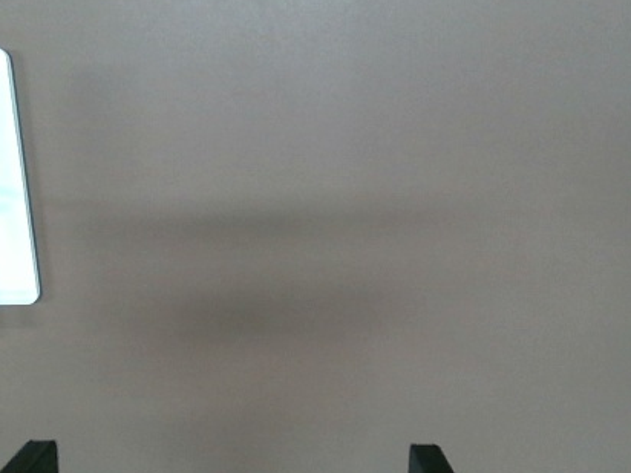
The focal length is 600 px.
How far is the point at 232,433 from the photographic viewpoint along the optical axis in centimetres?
61.8

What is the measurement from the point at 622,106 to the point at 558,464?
0.37 meters

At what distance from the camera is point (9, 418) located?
1.964ft

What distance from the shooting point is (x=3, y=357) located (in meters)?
0.58

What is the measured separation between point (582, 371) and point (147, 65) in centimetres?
52.0

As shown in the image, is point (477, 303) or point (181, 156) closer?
point (181, 156)

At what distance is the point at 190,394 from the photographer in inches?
23.75

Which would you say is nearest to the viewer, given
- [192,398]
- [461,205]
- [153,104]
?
[153,104]

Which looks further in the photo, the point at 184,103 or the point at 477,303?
the point at 477,303

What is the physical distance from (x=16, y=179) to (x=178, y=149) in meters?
0.15

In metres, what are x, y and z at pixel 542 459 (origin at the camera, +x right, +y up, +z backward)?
(0.241, -0.238, -0.647)

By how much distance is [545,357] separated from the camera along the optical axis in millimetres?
615

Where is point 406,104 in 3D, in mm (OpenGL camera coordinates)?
(81, 118, -539)

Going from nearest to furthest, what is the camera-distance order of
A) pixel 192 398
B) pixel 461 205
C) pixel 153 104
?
pixel 153 104
pixel 461 205
pixel 192 398

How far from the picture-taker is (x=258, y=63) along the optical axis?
20.51 inches

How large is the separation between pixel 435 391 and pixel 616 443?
0.20 m

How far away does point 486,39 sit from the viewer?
528 millimetres

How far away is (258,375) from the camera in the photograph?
60.2 cm

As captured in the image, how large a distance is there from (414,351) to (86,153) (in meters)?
0.37

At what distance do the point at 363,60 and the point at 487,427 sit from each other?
0.40 m

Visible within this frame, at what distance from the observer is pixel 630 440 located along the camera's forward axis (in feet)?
2.12

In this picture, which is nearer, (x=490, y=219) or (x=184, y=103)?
(x=184, y=103)

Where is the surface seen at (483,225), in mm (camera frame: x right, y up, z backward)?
(158, 10, -574)
